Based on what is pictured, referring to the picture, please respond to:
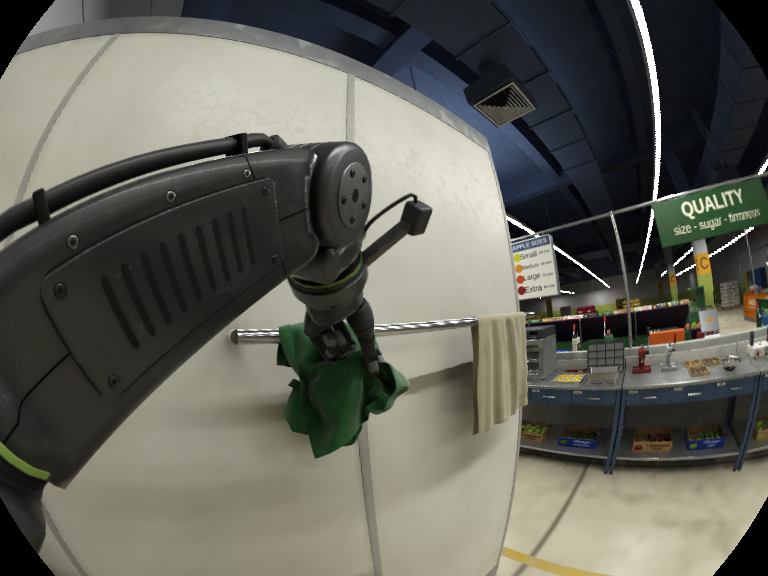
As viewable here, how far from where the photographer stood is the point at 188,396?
308 millimetres

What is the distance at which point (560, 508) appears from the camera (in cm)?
115.6

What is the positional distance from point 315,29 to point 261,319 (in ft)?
20.711

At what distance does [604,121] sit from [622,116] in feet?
2.523

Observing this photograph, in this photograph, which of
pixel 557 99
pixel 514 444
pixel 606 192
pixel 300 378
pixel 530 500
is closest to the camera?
pixel 300 378

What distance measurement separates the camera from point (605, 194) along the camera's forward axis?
6.469 m

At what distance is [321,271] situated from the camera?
16.2cm

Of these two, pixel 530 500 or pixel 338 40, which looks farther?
pixel 338 40

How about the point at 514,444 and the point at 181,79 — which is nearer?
the point at 181,79

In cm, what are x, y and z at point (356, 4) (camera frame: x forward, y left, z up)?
(291.3, 52.8, 544.2)

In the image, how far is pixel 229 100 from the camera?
0.393 metres

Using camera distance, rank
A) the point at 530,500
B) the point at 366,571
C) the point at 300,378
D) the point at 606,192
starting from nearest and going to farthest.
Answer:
1. the point at 300,378
2. the point at 366,571
3. the point at 530,500
4. the point at 606,192

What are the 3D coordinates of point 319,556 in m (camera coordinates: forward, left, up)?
(0.351, 0.142, -0.593)

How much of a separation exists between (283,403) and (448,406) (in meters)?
0.429

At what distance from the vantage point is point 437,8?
74.31 inches

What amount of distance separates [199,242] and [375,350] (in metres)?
0.226

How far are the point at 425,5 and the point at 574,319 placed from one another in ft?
18.032

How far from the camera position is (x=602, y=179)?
561.0 centimetres

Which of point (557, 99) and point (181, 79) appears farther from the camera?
point (557, 99)

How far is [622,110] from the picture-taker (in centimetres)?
455.0

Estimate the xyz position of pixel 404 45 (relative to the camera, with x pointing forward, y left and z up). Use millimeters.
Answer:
(3445, -384, 4545)

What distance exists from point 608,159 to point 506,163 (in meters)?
4.342

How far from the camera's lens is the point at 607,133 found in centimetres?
587.1
